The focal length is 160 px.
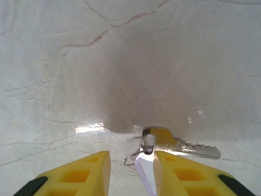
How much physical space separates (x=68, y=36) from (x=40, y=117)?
59 mm

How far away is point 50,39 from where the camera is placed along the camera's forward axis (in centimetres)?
9.3

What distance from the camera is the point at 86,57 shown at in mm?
94

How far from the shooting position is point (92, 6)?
0.084 metres

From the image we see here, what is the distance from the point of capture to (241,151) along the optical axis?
4.00 inches

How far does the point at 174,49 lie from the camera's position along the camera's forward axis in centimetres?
8.6

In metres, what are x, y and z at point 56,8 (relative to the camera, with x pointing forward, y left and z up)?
(0.087, 0.039, 0.049)

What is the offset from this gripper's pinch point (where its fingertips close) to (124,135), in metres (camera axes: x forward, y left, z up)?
(0.016, 0.004, 0.010)

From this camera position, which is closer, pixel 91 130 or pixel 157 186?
pixel 157 186

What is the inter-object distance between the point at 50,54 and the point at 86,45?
0.92 inches

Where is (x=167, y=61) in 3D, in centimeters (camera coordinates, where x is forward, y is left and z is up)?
(8.9, -2.1, 2.1)

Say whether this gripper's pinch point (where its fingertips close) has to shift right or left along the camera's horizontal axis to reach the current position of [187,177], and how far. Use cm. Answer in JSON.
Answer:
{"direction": "right", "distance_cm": 2.5}

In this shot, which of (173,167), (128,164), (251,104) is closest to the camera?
(173,167)

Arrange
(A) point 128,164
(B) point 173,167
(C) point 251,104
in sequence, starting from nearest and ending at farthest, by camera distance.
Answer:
(B) point 173,167 → (C) point 251,104 → (A) point 128,164

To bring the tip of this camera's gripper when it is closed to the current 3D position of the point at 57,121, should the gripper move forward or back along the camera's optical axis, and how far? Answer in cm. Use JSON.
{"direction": "forward", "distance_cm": 1.9}

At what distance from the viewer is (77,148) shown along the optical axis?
0.117 m

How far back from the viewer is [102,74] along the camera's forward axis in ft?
0.315

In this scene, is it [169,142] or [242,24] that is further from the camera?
[169,142]

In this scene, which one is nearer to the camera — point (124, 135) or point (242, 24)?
point (242, 24)

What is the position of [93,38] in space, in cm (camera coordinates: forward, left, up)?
(9.0, 2.0, 3.4)

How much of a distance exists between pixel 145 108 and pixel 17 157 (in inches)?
4.39

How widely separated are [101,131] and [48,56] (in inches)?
2.28

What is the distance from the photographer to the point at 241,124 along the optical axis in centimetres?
9.6

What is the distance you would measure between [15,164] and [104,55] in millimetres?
119

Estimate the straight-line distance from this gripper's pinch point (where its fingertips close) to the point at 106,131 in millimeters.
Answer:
26

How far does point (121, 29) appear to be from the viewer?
0.283 feet

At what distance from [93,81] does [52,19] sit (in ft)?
0.136
